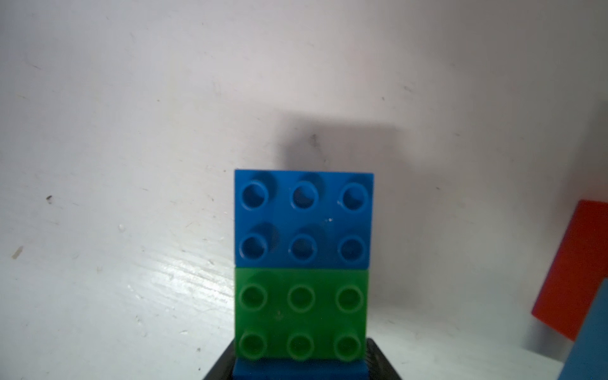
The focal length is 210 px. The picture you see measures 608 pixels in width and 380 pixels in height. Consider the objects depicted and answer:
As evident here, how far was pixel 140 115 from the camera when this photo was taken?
0.102 m

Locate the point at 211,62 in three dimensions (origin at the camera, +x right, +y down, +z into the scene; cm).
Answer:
(-4.5, -5.6, 10.1)

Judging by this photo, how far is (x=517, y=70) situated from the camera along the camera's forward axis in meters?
0.105

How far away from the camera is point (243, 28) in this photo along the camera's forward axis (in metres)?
0.101

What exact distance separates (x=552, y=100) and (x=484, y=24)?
0.050 meters

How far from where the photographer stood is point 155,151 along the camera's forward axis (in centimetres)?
10.4

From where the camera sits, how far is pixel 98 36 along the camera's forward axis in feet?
0.328

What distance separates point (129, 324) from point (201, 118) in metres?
0.106

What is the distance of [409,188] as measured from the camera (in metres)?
0.109

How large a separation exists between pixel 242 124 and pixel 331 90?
0.046 meters

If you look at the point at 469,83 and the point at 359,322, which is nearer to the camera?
the point at 359,322

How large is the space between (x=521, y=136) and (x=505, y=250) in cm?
5.5

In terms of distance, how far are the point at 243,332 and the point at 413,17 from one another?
0.475ft

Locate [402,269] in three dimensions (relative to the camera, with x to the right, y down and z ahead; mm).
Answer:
(51, 40, 113)

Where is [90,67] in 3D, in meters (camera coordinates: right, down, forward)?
(-0.102, -0.053, 0.101)

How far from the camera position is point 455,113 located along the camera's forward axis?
106 millimetres

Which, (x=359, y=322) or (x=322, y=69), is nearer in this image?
(x=359, y=322)

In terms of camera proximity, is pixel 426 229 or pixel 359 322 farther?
pixel 426 229

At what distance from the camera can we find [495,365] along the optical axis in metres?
0.117

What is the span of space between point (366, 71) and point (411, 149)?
0.138 ft

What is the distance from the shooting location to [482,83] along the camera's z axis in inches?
4.16
